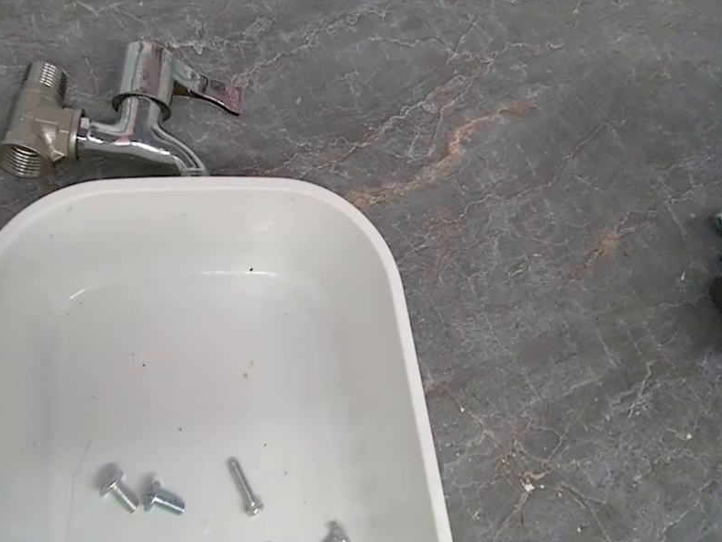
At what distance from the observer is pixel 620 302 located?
1.243 feet

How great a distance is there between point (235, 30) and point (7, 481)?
0.824ft

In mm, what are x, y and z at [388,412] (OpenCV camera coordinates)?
(11, 54, 260)

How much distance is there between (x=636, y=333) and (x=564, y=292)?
0.05 metres

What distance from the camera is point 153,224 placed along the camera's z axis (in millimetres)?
256

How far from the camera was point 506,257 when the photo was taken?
1.191 feet

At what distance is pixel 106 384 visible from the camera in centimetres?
26.6

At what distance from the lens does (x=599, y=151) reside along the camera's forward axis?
1.370ft

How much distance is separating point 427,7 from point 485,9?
0.05 metres

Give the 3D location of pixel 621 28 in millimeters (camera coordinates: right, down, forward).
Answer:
(197, -173, 472)

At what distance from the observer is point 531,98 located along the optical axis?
414 millimetres

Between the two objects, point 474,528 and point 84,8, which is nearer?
point 474,528

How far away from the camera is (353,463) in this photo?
285mm

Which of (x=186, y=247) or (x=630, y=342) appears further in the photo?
(x=630, y=342)

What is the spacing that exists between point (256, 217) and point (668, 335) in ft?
0.86

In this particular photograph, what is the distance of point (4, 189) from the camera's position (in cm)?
28.2

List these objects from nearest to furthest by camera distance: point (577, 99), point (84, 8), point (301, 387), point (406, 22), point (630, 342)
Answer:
1. point (301, 387)
2. point (84, 8)
3. point (630, 342)
4. point (406, 22)
5. point (577, 99)

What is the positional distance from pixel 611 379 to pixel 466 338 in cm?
8.9

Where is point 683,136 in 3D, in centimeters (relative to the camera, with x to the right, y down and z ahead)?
(22.9, -9.1, 44.9)

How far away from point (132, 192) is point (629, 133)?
34.4 centimetres

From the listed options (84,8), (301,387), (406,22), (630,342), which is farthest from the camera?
(406,22)

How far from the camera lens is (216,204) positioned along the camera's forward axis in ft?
0.84
